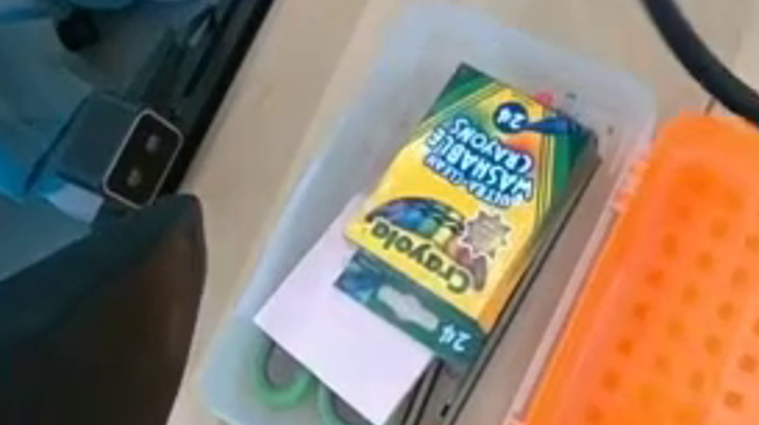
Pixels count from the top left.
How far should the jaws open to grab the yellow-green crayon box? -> 7.3 centimetres
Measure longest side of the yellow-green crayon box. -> 12.0 centimetres
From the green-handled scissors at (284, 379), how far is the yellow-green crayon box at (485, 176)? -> 13.1 centimetres
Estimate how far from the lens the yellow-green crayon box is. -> 39.8 centimetres
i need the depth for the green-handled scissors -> 41.1 centimetres
